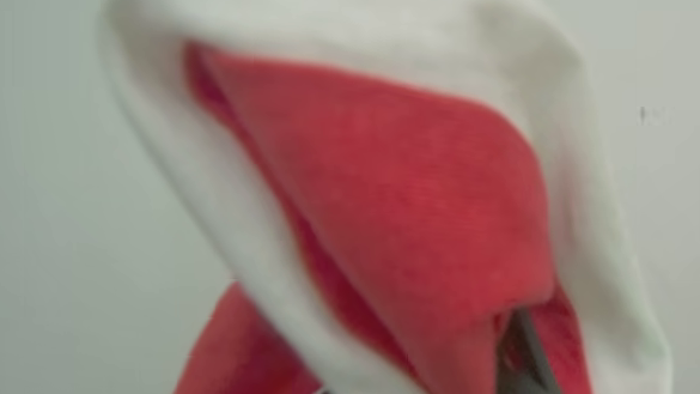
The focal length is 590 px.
Q1. How far does the spot at pixel (103, 264) sit from the spot at pixel (77, 56)?
[1] 16.2 centimeters
[2] 23.0 centimeters
A1. 2

Q2. Along the viewing direction, how far away is the spot at pixel (34, 174)?
[1] 147.5 centimeters
[2] 75.5 centimeters
A2. 2

Q3. Can you tell how far the spot at pixel (200, 304) is from the camera?
[1] 71.0 centimeters
[2] 32.8 centimeters
A3. 1

Q4. Say whether the spot at pixel (77, 56) sits closer to the lens than the spot at pixel (669, 88) does.
[1] No
[2] Yes
A4. 1

